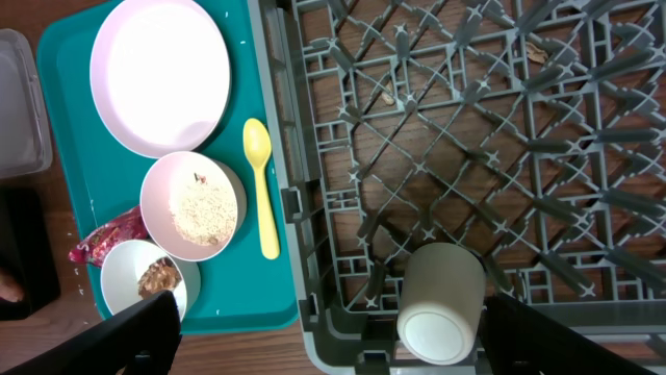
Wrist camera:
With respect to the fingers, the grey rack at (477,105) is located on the right.
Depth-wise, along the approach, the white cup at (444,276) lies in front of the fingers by 0.148 m.
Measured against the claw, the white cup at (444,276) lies right.
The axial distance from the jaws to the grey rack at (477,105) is 0.246 m.
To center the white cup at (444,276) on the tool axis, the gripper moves 0.093 m to the right and 0.110 m down.
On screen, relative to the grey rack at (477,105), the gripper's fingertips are lower.
